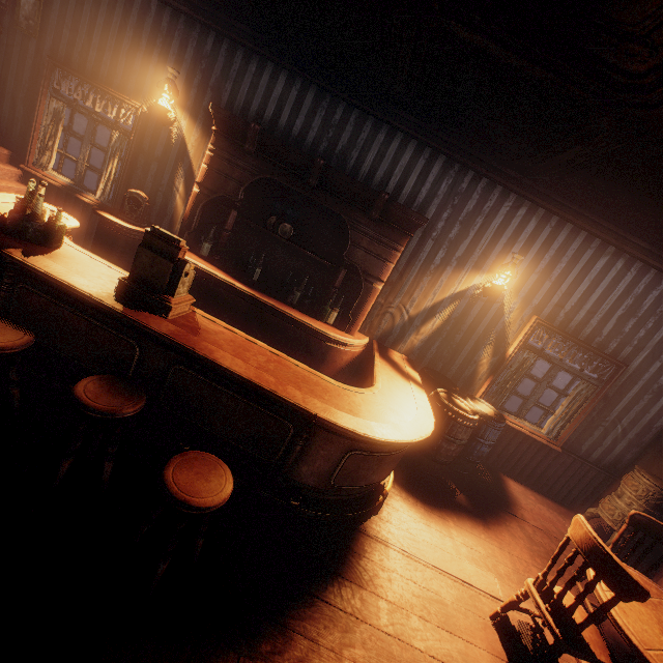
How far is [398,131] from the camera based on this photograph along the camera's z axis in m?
4.55

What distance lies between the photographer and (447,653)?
2.38 m

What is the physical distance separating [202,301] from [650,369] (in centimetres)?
663

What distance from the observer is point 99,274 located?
2.85m

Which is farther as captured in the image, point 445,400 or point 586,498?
point 586,498

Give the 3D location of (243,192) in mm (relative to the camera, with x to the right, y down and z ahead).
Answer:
(-1215, -1934, 4602)

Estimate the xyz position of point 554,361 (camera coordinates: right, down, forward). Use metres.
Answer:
(3.39, 0.45, 5.03)

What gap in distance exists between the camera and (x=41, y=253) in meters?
2.69

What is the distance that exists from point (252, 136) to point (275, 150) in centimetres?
32

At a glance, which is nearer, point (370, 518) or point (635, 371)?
point (370, 518)

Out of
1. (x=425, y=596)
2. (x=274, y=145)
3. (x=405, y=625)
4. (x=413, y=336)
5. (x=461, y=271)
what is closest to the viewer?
(x=405, y=625)

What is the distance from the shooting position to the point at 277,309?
451 centimetres

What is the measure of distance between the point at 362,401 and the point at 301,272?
2684 mm

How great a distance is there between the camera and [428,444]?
4102 millimetres

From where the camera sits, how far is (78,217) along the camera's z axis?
5.34 m

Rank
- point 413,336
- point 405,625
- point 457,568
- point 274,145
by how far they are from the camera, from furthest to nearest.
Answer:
point 413,336, point 274,145, point 457,568, point 405,625

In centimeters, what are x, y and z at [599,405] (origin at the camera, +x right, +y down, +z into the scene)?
(418, 116, 517)

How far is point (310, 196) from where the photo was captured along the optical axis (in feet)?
14.7

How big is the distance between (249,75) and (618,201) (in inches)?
195

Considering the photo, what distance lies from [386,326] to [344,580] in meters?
3.46

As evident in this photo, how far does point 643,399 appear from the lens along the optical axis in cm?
507

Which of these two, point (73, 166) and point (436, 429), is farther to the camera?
point (73, 166)

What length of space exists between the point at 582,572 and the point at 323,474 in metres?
1.96
